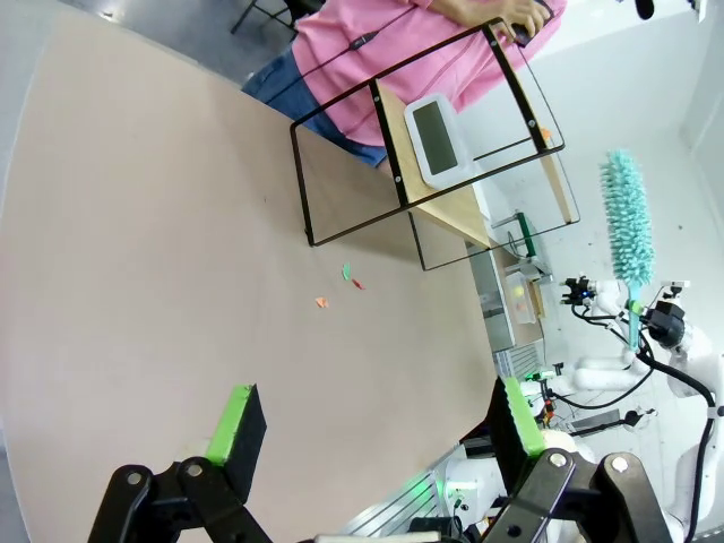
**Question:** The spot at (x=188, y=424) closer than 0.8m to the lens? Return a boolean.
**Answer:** True

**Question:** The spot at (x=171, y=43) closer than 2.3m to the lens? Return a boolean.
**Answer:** True

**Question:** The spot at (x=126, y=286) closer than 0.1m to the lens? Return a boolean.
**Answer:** False

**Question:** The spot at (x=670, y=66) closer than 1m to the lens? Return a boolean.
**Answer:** False

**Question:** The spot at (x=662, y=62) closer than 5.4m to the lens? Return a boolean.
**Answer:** True

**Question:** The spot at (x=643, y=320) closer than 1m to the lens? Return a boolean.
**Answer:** True

